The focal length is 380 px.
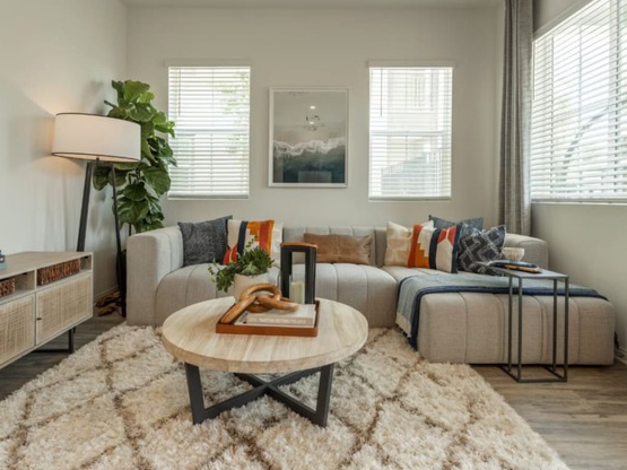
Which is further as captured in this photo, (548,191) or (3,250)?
(548,191)

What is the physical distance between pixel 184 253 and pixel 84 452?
188 centimetres

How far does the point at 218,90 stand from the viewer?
3.79 m

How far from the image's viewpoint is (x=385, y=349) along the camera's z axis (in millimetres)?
2367

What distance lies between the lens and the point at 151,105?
3.62m

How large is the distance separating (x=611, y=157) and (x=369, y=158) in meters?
1.91

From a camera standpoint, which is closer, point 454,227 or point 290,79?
point 454,227

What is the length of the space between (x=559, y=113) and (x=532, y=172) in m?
0.51

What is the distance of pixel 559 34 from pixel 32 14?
3825mm

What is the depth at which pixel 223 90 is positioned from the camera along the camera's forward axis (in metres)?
3.79

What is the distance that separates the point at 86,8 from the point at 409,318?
355 centimetres

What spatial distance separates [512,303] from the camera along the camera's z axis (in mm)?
2205

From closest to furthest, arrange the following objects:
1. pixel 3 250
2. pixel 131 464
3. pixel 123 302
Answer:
pixel 131 464
pixel 3 250
pixel 123 302

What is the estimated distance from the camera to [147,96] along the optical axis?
333cm

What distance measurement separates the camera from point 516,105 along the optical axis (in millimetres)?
3304

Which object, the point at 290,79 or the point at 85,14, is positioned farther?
the point at 290,79

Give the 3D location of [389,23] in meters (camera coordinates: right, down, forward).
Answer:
(0.74, -2.09, 3.77)

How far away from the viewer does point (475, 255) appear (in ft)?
9.81

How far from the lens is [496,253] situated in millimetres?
2932

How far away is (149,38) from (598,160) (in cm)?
399

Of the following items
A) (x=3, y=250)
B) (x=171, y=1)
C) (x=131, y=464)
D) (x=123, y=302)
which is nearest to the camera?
(x=131, y=464)

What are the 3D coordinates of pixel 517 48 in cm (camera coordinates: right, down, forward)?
(174, -159, 330)

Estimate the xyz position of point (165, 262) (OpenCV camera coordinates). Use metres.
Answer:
(-1.09, 0.20, 2.75)
